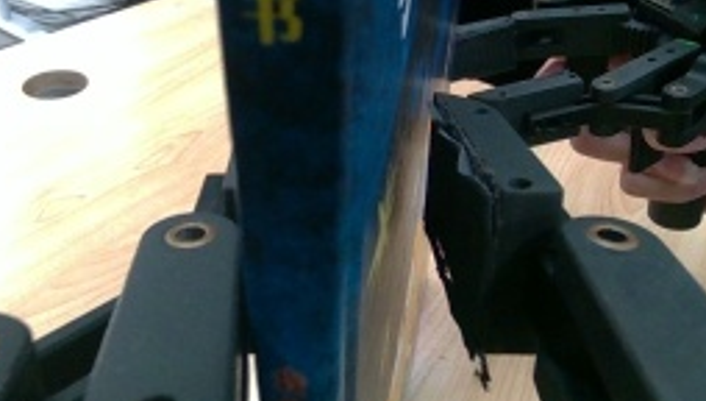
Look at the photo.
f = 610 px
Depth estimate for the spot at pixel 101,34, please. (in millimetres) 538 mm
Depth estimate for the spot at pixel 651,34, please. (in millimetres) 245 mm
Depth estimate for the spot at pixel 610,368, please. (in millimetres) 64 mm
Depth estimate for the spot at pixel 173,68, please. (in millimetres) 501 mm
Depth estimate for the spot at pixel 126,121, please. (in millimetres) 431 mm
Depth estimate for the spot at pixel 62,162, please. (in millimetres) 385 mm
